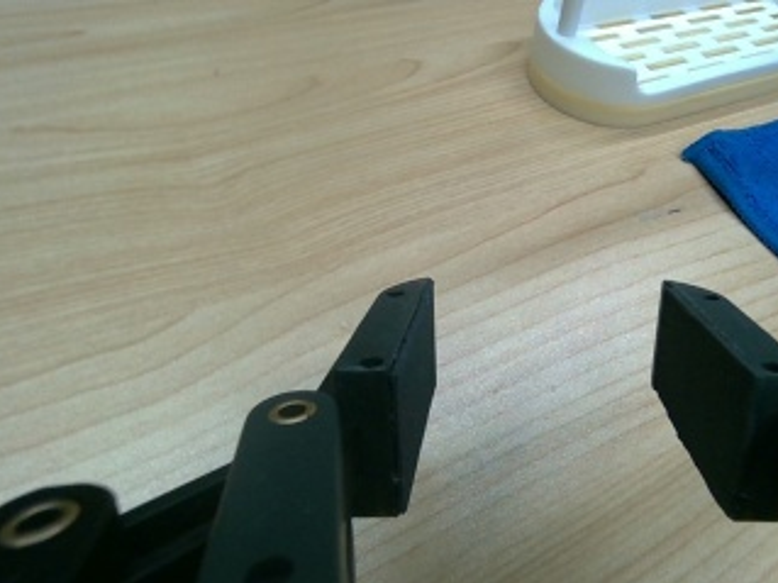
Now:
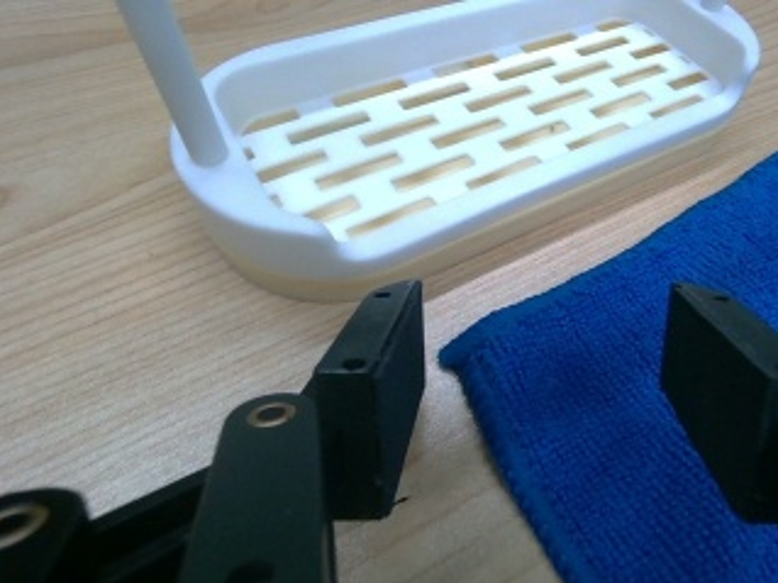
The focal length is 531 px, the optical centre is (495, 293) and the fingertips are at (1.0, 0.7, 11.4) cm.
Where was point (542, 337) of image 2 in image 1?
[742, 147]
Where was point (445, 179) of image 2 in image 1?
[673, 67]
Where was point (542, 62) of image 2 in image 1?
[714, 16]
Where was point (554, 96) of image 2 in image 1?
[726, 33]
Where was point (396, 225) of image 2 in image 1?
[658, 81]
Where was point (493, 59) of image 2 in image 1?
[683, 12]
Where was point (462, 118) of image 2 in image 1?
[674, 40]
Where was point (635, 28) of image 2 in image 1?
[769, 2]
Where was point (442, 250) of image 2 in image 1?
[681, 101]
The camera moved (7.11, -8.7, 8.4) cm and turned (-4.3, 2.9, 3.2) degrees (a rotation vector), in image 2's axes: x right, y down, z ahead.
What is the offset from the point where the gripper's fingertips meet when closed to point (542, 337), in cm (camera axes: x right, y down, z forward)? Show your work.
In image 1: (742, 147)
Lens distortion: small
With the camera's turn undone = (742, 147) rotated by (4.3, -2.9, -3.2) degrees = (706, 94)
Parallax in y = 94 - 337 = -243 px
Pixels from centre = 94 - 293 = -199 px
Depth = (focal length * move down - pixels from centre * move ahead) / parallax = (531 * (-8.7) - (-199) * 8.4) / (-243) = (-4619.7 - (-1671.6)) / (-243) = -2948.1 / (-243) = 12.1 cm
Right of the camera = (x - centre x) * depth / focal length = (542 - 495) * 12.1 / 531 = 1.1 cm
Down from the camera = (y - centre y) * depth / focal length = (337 - 293) * 12.1 / 531 = 1.0 cm
Offset = (right, down, depth) - fingertips = (1.1, 1.0, 12.1) - (1.0, 0.7, 11.4) = (0.1, 0.3, 0.7) cm
Between the fingers? maybe
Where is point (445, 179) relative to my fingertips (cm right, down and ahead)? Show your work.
In image 1: (673, 67)
Lens distortion: small
With the camera's turn undone = (673, 67) rotated by (4.3, -2.9, -3.2) degrees = (635, 13)
Parallax in x = 635 - 445 = 190 px
Pixels from centre = 635 - 495 = 140 px
Depth = (focal length * move right - pixels from centre * move ahead) / parallax = (531 * 7.11 - 140 * 8.4) / 190 = (3775.41 - 1176) / 190 = 2599.41 / 190 = 13.7 cm
Right of the camera = (x - centre x) * depth / focal length = (445 - 495) * 13.7 / 531 = -1.3 cm
Down from the camera = (y - centre y) * depth / focal length = (179 - 293) * 13.7 / 531 = -2.9 cm
Offset = (right, down, depth) - fingertips = (-1.3, -2.9, 13.7) - (1.0, 0.7, 11.4) = (-2.3, -3.6, 2.3) cm
Between the fingers? no
